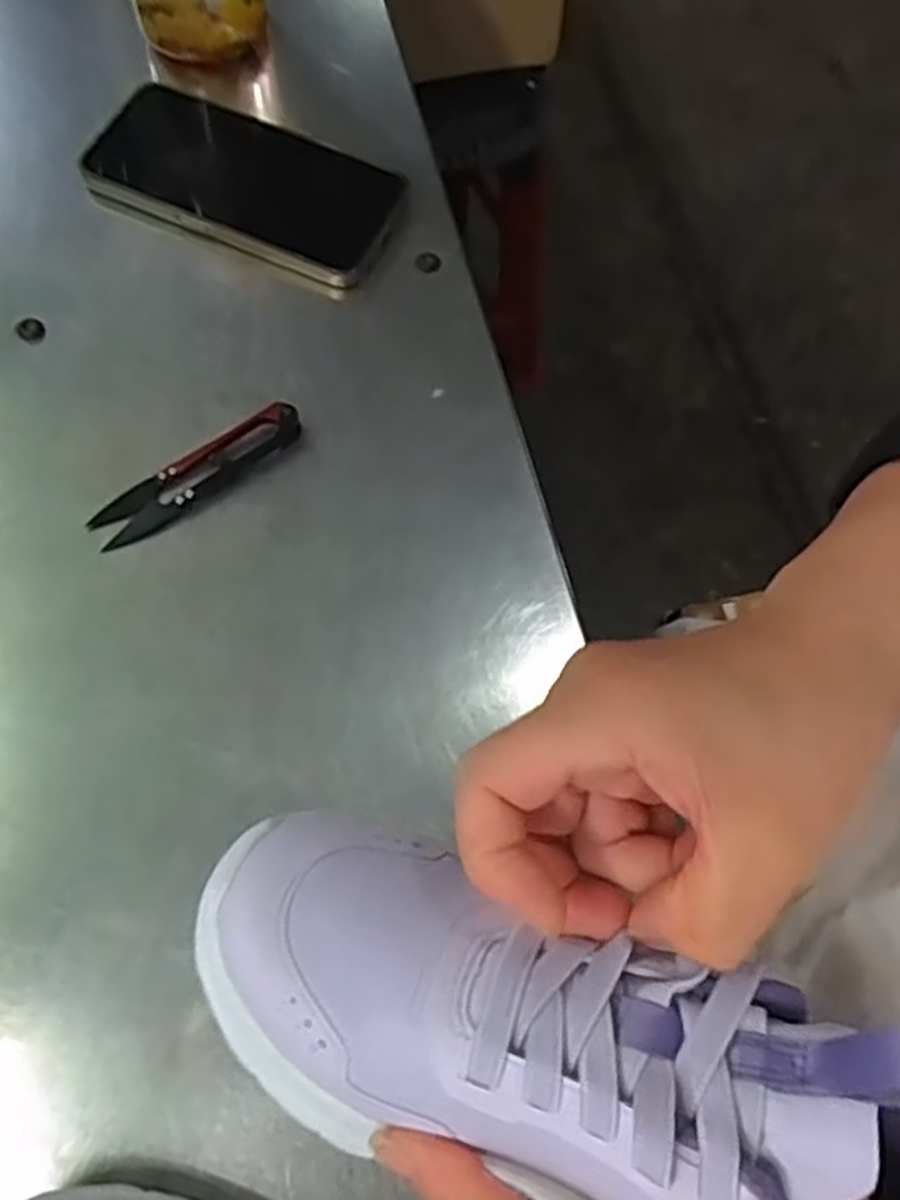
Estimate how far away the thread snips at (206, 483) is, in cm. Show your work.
Edges: (102, 548), (300, 421)
True span across the view ≈ 10.4 cm
Span in the image = sqrt((300 - 102)^2 + (548 - 421)^2) = 235 px
Focal length ≈ 850 px
Distance = focal length * true span / span in the image = 850 * 10.4 / 235 = 37.6 cm
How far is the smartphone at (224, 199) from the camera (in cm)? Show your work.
Edges: (104, 129), (387, 240)
True span across the view ≈ 16.0 cm
Span in the image = sqrt((387 - 104)^2 + (240 - 129)^2) = 304 px
Distance = focal length * true span / span in the image = 850 * 16.0 / 304 = 44.7 cm
